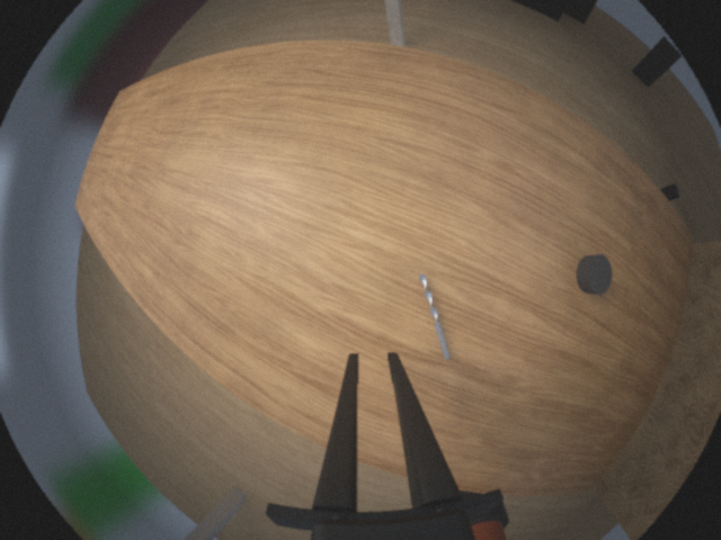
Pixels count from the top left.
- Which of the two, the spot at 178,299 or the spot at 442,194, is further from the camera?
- The spot at 178,299.
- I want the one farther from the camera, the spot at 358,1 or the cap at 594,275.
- Probably the spot at 358,1.
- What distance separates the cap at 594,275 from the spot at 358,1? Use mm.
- My estimate is 2379 mm.
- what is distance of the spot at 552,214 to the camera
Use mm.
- Its depth is about 185 mm.
